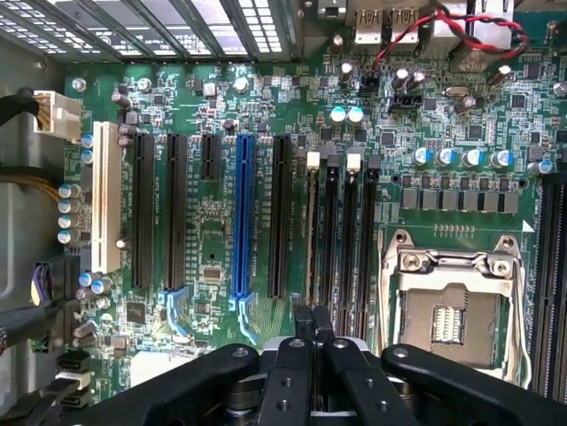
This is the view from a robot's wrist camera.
Give me the depth of the point at [163, 157]. Answer in a sentence.
=> In camera coordinates, the point at [163, 157] has a depth of 0.205 meters.
At what distance from the camera does the point at [198, 216] appear? Answer in a sentence.
=> Along the camera's viewing axis, the point at [198, 216] is 0.205 meters out.
How far away does the empty CPU socket at [452, 320] sit from the point where this was shot? Answer in a sentence.
=> Relative to the camera, the empty CPU socket at [452, 320] sits at a depth of 0.189 meters.
In this image, is the ram at [312, 240] over 0.49 meters away from the camera? Reply YES or NO.
=> NO
Measure the straight-line distance from the ram at [312, 240] to the empty CPU socket at [452, 320]. Answer in a sentence.
=> A string stretched from the ram at [312, 240] to the empty CPU socket at [452, 320] would measure 0.088 meters.
dist the point at [198, 216] to the point at [451, 207]? Answer in a sentence.
=> In the real scene, the point at [198, 216] and the point at [451, 207] are separated by 0.140 meters, point to point.
